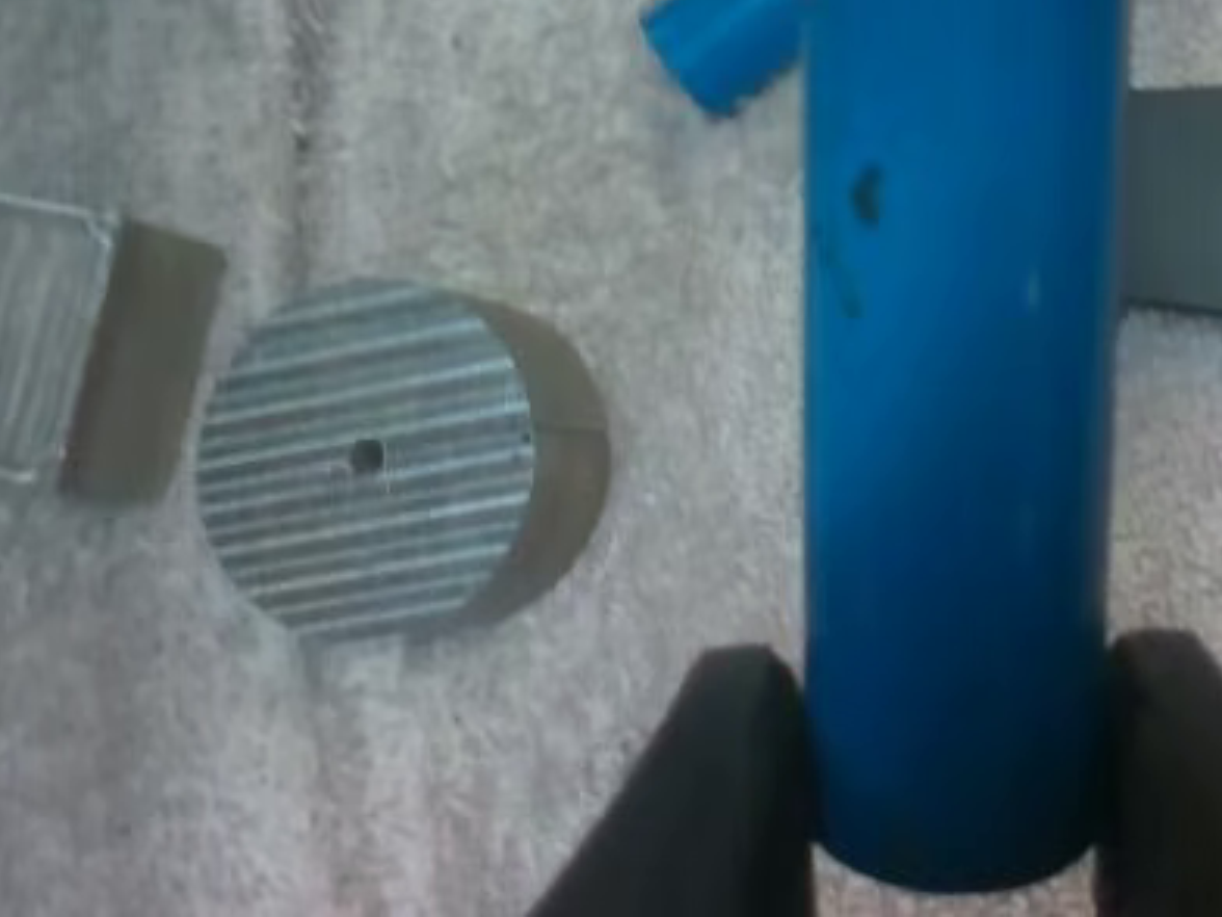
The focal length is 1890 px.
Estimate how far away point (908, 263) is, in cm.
8.4
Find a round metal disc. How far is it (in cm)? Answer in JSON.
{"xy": [369, 456], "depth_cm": 25.8}
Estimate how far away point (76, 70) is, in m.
0.307
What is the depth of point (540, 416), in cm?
25.8
